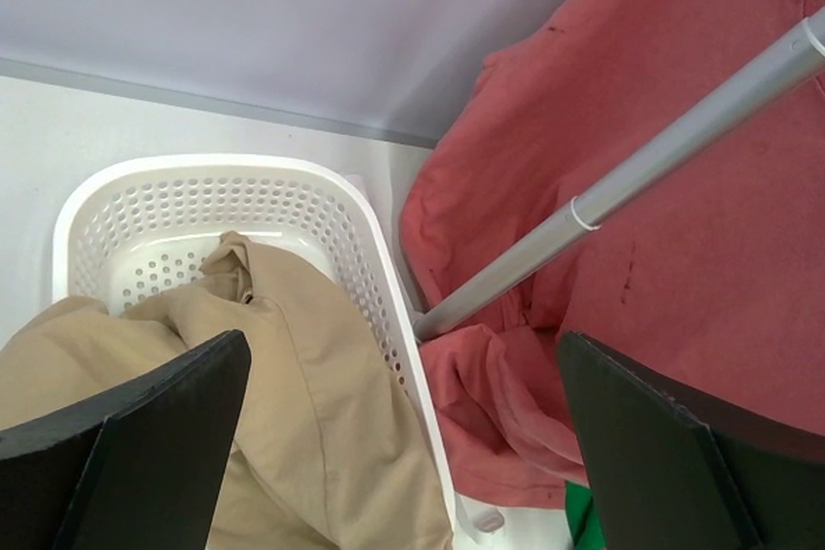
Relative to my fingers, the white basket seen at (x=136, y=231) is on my left.
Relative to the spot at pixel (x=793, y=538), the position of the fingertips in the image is higher.
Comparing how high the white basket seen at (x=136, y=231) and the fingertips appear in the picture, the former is higher.
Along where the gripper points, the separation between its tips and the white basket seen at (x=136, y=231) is 0.234 metres.
